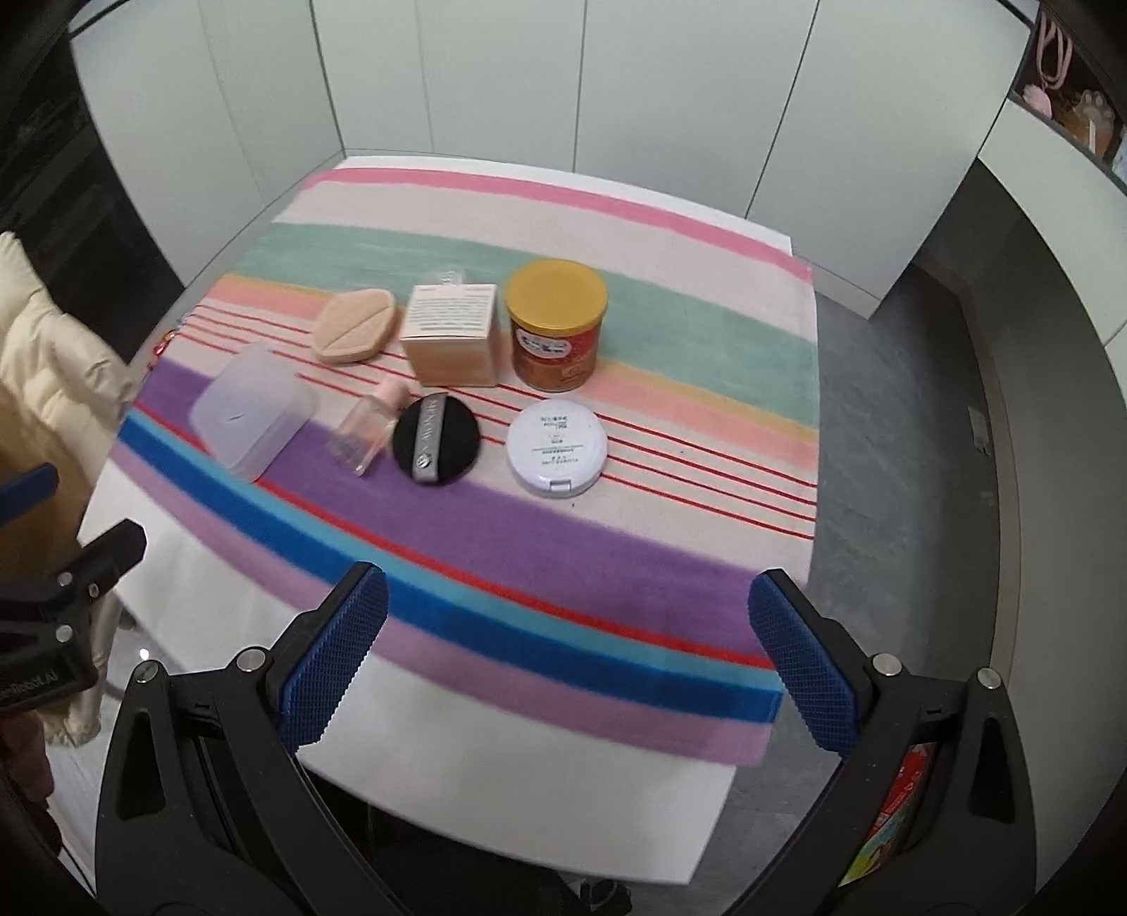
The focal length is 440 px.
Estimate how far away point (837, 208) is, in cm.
77.5
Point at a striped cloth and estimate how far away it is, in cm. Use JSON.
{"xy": [596, 615], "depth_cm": 21.5}
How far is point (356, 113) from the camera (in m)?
1.010
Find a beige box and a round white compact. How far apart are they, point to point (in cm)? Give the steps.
Beige box: pixel (448, 335), depth ≈ 22.8 cm
Round white compact: pixel (557, 443), depth ≈ 24.0 cm
Difference in the image plane ≈ 8.4 cm
Depth difference = 24.0 - 22.8 = 1.2 cm
Total distance = √(difference in the image plane² + depth difference²) = √(8.4² + 1.2²) = 8.5 cm
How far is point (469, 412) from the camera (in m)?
0.252
